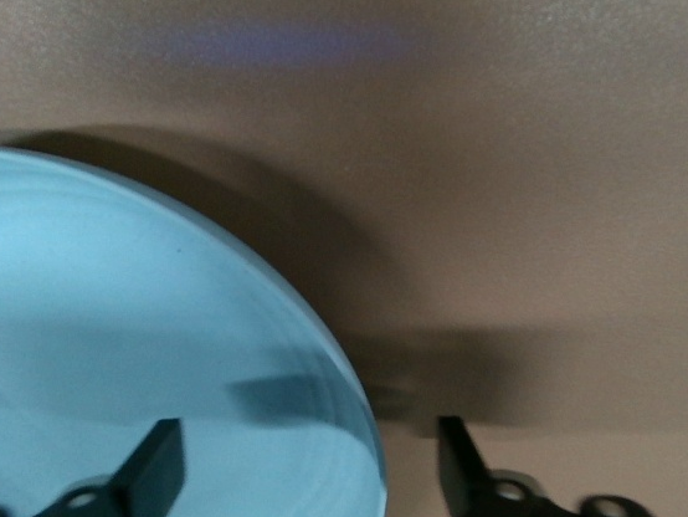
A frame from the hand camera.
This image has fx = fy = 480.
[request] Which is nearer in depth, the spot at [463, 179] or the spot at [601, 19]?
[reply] the spot at [601, 19]
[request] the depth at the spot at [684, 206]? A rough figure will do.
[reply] about 0.12 m
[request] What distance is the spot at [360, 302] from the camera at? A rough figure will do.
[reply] about 0.14 m
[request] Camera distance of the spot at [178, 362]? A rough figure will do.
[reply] about 0.16 m
